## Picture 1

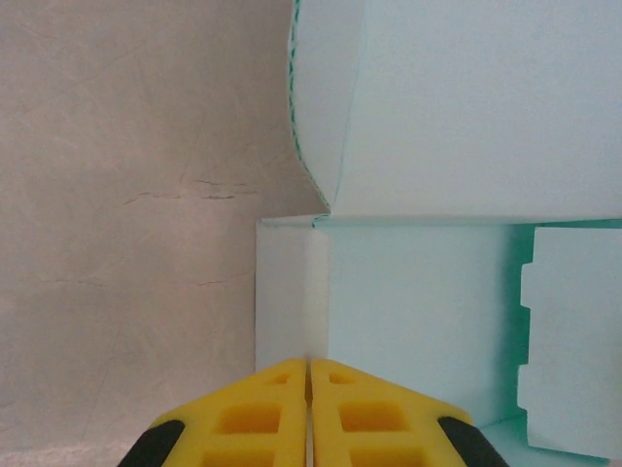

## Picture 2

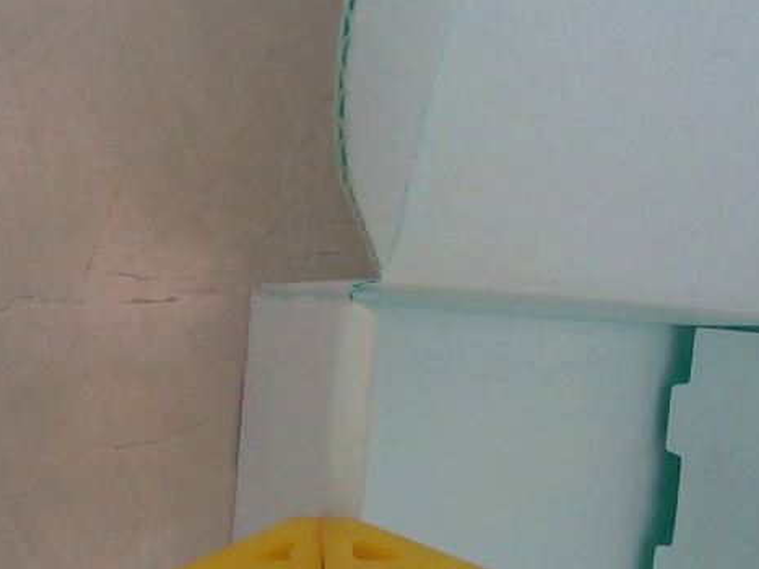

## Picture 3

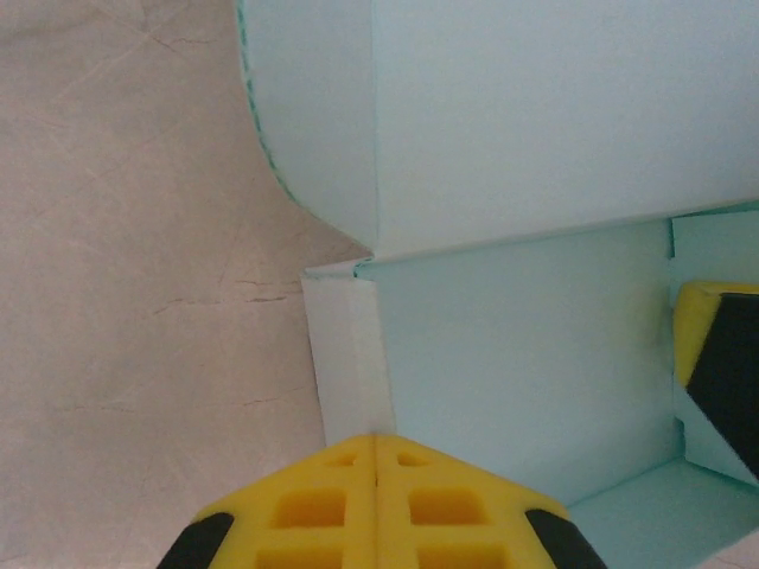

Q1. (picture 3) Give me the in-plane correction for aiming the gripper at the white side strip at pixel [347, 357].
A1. 0.6 cm left, 1.5 cm up

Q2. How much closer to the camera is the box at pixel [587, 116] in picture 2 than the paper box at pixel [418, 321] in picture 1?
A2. 4.6 cm

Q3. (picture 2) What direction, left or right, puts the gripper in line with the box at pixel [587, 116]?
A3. right

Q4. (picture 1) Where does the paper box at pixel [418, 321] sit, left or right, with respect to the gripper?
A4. right

